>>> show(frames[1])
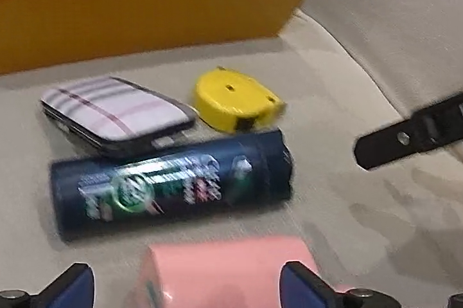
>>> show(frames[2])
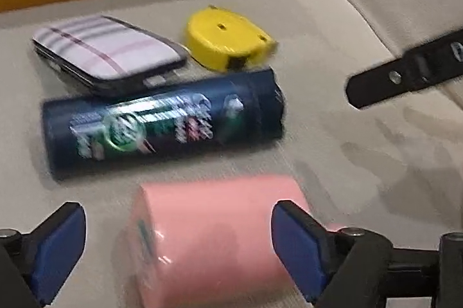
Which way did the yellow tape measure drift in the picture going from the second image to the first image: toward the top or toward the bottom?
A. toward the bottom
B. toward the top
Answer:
A
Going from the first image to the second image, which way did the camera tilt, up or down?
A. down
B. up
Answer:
A
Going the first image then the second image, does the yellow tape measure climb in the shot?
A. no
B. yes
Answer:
B
